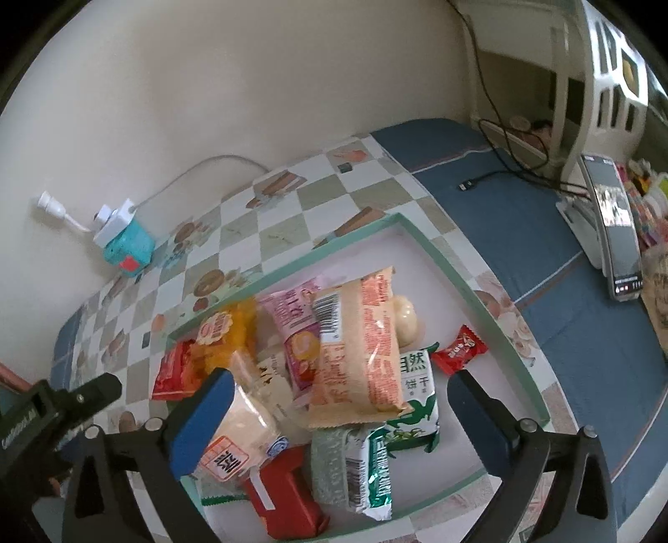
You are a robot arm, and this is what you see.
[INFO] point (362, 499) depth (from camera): 11.4 cm
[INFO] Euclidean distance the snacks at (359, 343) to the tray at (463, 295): 10.9 cm
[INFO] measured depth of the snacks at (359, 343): 14.4 cm
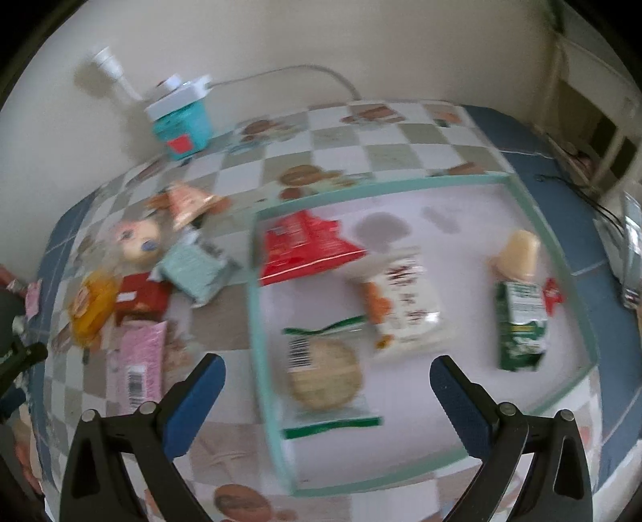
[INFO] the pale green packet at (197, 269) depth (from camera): 19.6 cm
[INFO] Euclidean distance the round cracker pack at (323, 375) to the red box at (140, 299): 19.2 cm
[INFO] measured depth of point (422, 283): 17.6 cm
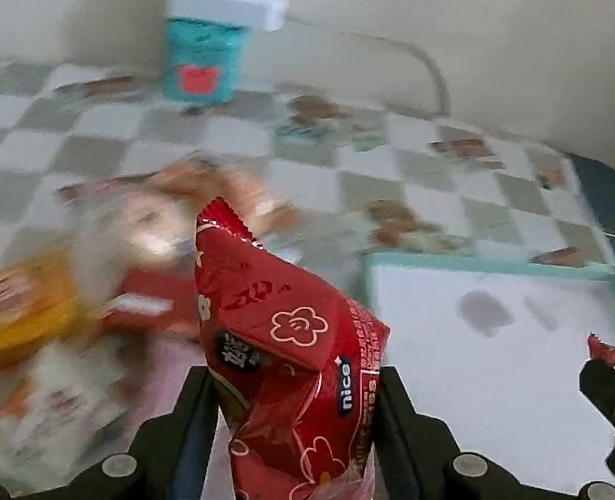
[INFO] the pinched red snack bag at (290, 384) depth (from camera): 9.5 cm
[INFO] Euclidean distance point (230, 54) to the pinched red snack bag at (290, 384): 40.7 cm
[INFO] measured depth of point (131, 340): 28.4 cm
